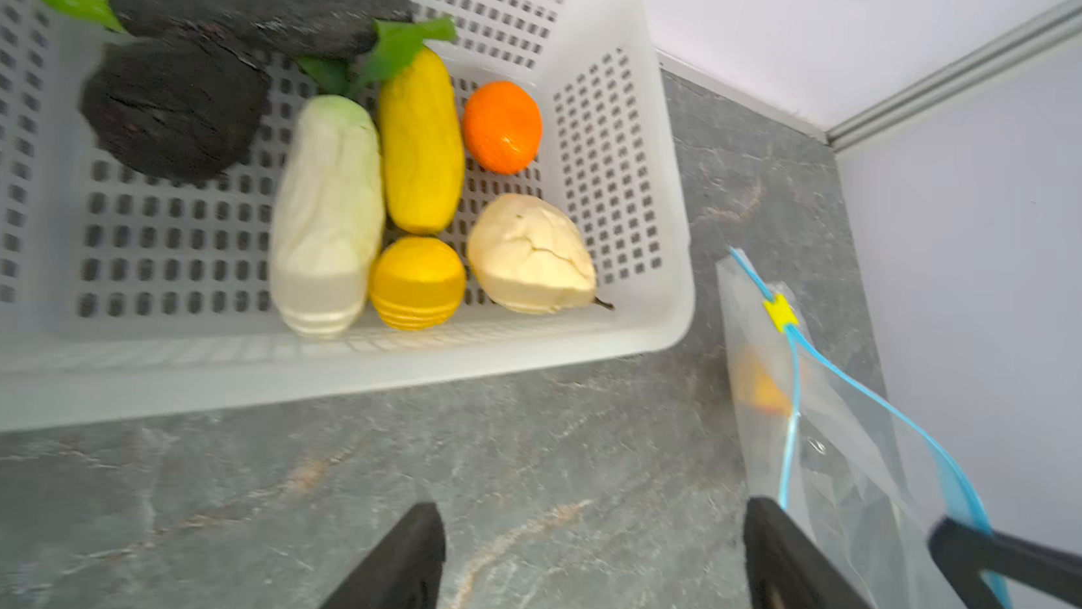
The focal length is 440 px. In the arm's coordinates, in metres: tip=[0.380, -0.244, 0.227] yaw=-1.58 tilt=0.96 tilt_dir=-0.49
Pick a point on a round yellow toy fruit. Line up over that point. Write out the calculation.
Round yellow toy fruit: pixel (416, 289)
Going straight down, the gripper lands at: (387, 480)
Gap right in the picture ≈ -0.009 m, after correcting for the viewing angle (in raw pixels, the point is right of the landing spot)
Gap up in the picture ≈ 0.095 m
Picture right, in the arm's axes = (cos(yaw), sin(yaw)) = (cos(-1.58), sin(-1.58)) = (-0.009, -1.000)
Picture up, in the arm's axes = (-sin(yaw), cos(yaw)) = (1.000, -0.009)
Move = gap right * picture right + gap up * picture up = -0.009 * (-0.009, -1.000) + 0.095 * (1.000, -0.009) = (0.095, 0.008) m
New position = tip + move = (0.380, -0.244) + (0.095, 0.008) = (0.475, -0.236) m
Distance to move = sqrt(0.095^2 + 0.008^2) = 0.095 m
Lined up to begin with (within 0.02 m)? 0.095 >= 0.02, so no
